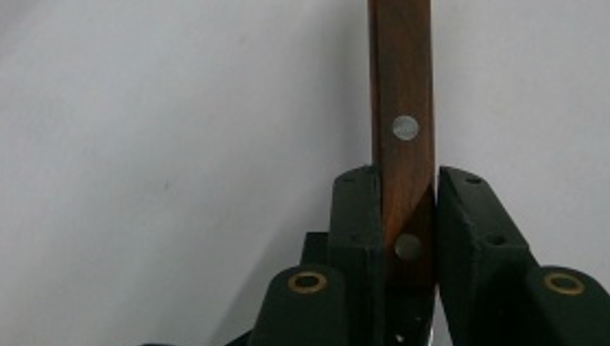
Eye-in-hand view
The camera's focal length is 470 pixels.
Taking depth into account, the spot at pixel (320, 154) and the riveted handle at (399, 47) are 5.4cm apart.
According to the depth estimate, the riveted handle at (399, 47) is 8.3cm from the camera.
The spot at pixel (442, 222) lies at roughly 8.6cm from the camera.
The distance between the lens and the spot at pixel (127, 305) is 12.1cm.
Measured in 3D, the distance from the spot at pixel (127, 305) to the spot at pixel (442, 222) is 8.1cm.
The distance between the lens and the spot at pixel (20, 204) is 13.3cm.
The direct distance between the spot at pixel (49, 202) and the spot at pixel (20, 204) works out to 0.7cm.
